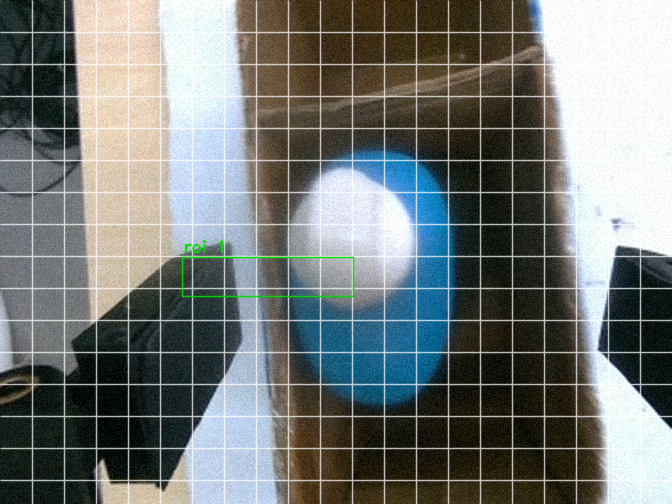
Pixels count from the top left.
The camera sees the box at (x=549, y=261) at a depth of 15 cm.
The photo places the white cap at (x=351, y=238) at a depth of 11 cm.
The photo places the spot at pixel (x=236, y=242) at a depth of 34 cm.
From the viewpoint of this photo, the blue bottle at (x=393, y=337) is 13 cm away.
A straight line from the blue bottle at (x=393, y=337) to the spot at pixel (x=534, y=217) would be 7 cm long.
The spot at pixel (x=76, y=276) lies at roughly 115 cm from the camera.
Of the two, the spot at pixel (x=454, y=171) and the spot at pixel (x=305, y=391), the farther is the spot at pixel (x=454, y=171).
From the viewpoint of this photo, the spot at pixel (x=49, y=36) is 113 cm away.
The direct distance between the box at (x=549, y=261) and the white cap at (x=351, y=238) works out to 8 cm.
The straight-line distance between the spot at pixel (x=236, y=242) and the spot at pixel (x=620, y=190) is 26 cm.
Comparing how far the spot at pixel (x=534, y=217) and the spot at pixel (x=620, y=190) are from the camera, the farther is the spot at pixel (x=620, y=190).
